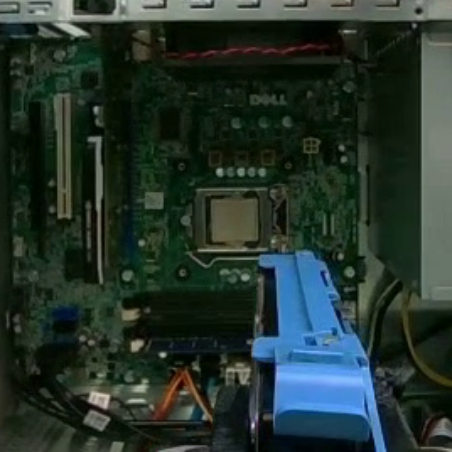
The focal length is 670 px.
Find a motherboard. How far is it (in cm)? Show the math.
Pixel: (162, 169)
Edges: (14, 211), (360, 207)
Apparent span = sqrt((360 - 14)^2 + (211 - 207)^2) = 346 px
Real span ≈ 24.3 cm
Depth = focal length * real span / apparent span = 670 * 24.3 / 346 = 47.1 cm
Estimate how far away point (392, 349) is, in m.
0.483
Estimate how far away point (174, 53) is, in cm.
33.1
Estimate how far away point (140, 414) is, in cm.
43.9
